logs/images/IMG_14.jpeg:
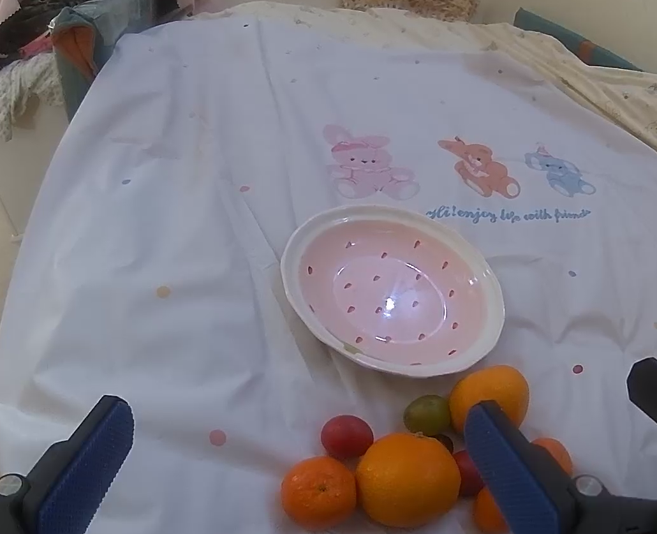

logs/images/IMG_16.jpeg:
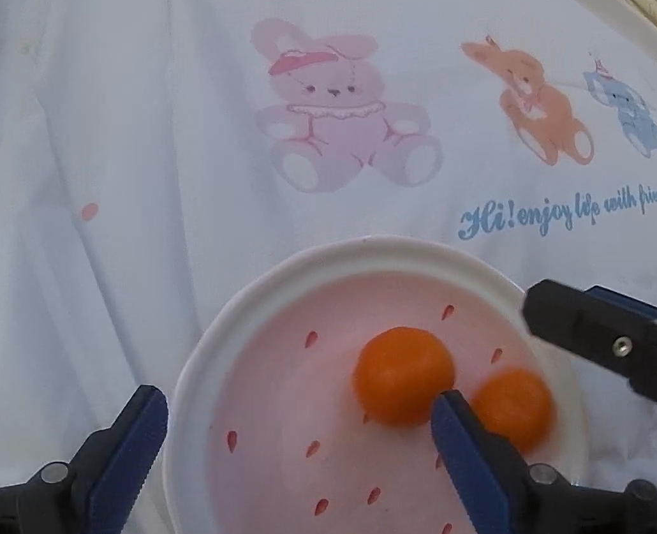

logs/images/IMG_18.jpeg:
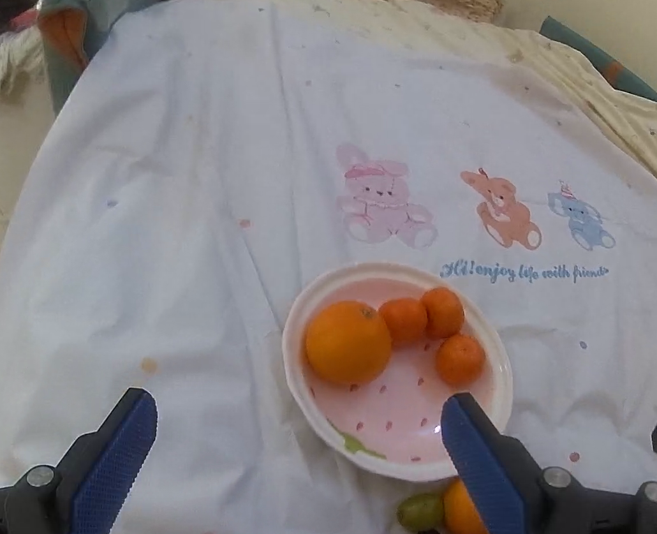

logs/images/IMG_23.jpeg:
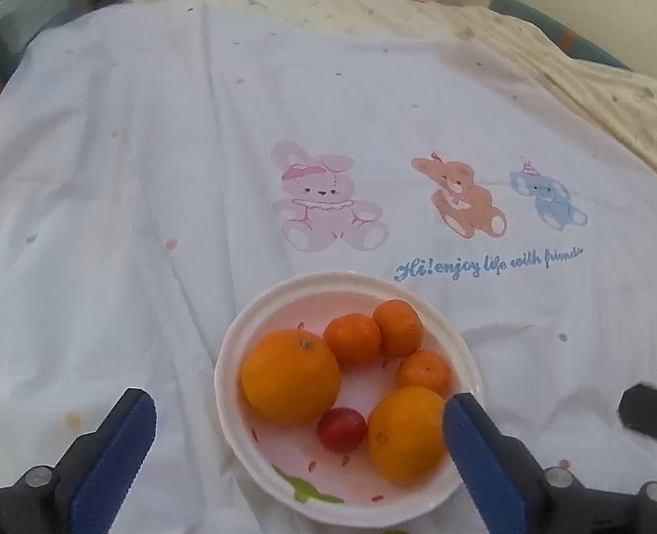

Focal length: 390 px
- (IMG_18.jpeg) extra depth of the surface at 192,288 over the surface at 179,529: 11.5 cm
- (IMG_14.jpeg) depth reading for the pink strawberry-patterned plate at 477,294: 34.8 cm
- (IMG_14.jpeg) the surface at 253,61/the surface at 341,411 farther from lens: The surface at 253,61
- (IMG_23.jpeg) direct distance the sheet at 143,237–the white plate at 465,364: 28.6 cm
